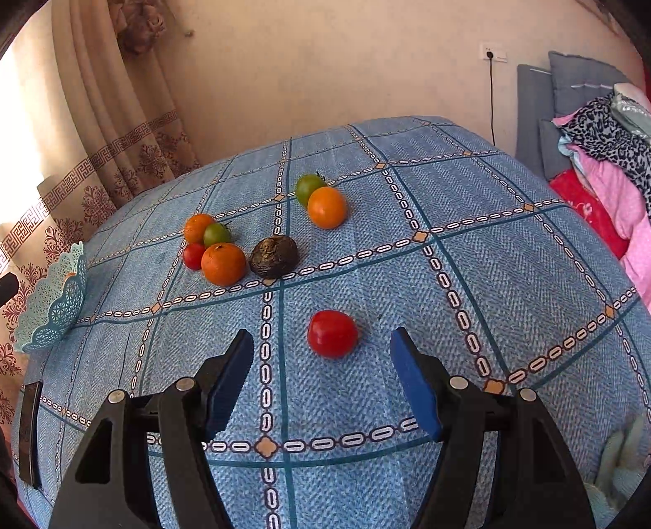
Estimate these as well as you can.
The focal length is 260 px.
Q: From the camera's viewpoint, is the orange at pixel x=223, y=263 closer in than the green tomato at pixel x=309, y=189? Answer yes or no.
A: yes
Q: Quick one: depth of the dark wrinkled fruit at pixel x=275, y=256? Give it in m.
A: 0.194 meters from the camera.
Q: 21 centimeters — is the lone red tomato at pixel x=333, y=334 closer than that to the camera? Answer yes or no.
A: yes
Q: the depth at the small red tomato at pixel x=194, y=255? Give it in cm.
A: About 22.9 centimeters from the camera.
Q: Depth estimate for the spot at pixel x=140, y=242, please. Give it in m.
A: 0.307 meters or so.
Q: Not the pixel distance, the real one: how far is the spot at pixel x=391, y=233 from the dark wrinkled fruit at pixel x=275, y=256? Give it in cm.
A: roughly 9.7 centimeters
